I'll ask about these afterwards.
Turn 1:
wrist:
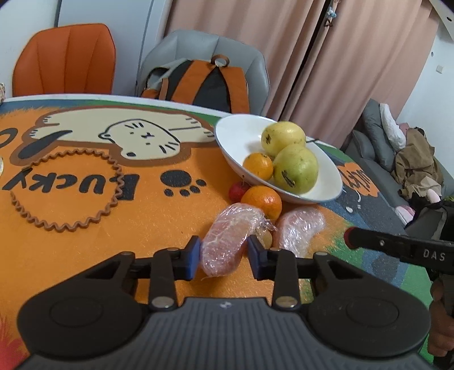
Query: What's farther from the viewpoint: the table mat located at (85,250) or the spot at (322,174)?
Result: The spot at (322,174)
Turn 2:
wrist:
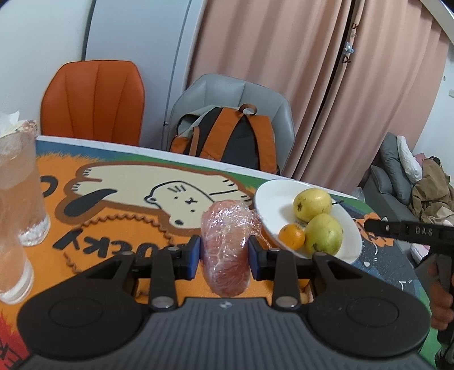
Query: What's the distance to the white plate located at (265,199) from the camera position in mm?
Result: 340 mm
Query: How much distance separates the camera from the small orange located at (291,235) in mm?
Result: 273 mm
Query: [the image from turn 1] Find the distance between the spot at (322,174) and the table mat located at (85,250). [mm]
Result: 332 mm
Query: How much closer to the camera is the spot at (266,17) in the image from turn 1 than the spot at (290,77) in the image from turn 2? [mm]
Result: 248 mm
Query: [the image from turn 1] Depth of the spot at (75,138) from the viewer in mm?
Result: 239 mm
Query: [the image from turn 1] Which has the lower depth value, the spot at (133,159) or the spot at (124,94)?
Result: The spot at (133,159)
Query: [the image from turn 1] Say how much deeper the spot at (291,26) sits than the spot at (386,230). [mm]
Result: 774 mm
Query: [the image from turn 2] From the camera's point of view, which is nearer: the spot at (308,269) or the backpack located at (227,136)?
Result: The spot at (308,269)
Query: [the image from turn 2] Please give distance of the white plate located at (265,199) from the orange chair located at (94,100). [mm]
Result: 852 mm
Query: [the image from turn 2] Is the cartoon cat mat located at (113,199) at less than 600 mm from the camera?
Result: Yes
